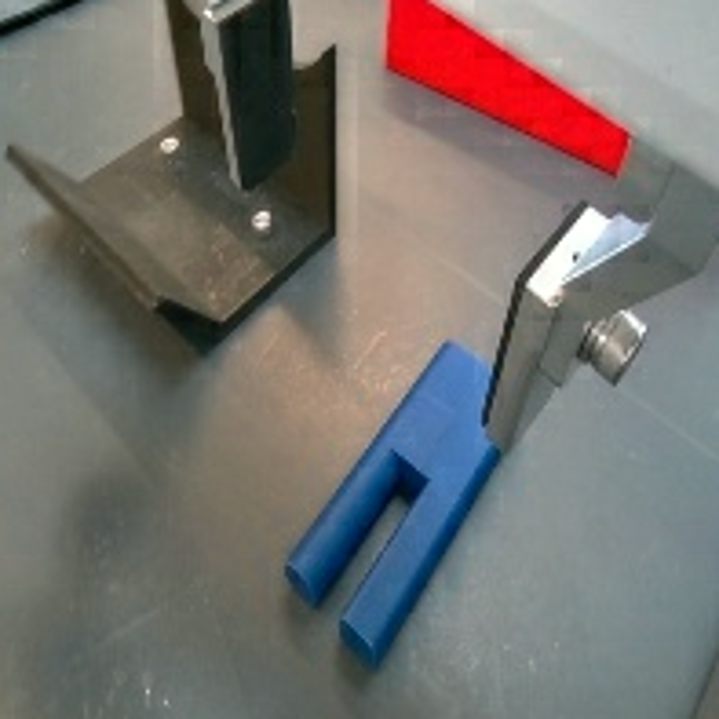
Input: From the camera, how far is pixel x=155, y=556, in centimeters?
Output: 20.2 centimeters
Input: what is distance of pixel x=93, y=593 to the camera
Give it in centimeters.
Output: 19.5 centimeters
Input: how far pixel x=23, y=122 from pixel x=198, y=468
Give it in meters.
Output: 0.237 meters
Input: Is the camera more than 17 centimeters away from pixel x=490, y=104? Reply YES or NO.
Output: YES
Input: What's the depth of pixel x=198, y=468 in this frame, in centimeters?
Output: 22.2 centimeters
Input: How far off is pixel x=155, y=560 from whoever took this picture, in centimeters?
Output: 20.1 centimeters
